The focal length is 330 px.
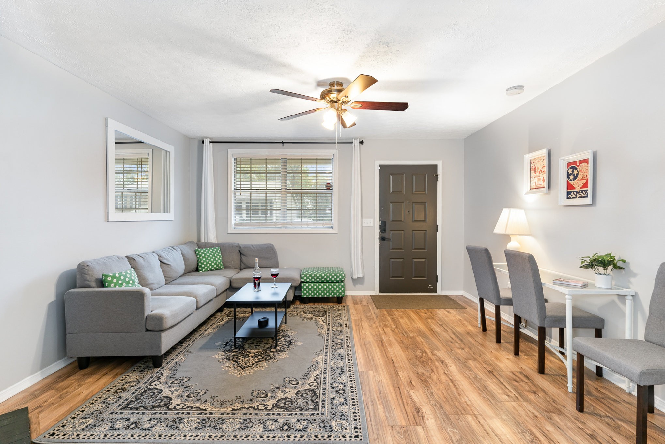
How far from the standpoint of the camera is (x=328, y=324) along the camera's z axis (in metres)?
3.82

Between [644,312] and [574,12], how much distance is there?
6.72 feet

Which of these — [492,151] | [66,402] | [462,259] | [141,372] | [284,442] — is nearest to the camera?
[284,442]

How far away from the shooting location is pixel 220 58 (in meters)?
2.57

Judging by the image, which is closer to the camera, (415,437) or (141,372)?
(415,437)

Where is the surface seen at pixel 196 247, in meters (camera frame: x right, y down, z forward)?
(-2.04, 0.38, 4.91)

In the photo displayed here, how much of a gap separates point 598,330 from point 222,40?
3598mm

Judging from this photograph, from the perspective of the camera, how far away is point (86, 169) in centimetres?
301

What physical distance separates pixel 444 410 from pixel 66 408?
2.47 m

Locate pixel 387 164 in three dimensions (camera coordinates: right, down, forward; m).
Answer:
(0.88, -0.93, 5.23)

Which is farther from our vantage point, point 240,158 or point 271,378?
point 240,158

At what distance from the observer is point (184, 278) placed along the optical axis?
4.10m

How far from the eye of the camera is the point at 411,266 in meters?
5.27

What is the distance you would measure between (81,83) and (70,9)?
1183 millimetres

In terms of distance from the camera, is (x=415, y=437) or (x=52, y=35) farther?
(x=52, y=35)

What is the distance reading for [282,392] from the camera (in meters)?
2.33

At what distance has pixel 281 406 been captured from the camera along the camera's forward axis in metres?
2.15

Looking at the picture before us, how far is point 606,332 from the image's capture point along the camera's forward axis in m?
2.56

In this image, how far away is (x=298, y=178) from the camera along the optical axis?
5348 millimetres

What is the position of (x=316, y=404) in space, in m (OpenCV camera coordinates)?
(-0.11, 1.22, 2.18)

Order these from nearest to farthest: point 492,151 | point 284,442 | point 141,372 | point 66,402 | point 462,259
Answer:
1. point 284,442
2. point 66,402
3. point 141,372
4. point 492,151
5. point 462,259

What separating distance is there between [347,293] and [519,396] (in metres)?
3.18

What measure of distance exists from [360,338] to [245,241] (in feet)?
8.83
